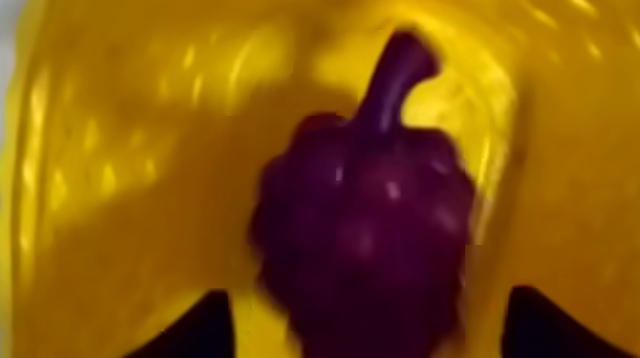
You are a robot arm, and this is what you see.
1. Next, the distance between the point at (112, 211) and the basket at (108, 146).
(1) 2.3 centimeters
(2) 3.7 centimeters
(1)
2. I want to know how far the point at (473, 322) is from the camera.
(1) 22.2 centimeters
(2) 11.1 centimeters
(1)
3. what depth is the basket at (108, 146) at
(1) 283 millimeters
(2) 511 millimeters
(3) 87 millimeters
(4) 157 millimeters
(4)
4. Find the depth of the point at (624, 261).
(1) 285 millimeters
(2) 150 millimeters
(2)
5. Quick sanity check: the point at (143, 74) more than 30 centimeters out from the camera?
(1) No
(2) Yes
(1)
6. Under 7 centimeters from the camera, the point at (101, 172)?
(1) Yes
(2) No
(2)
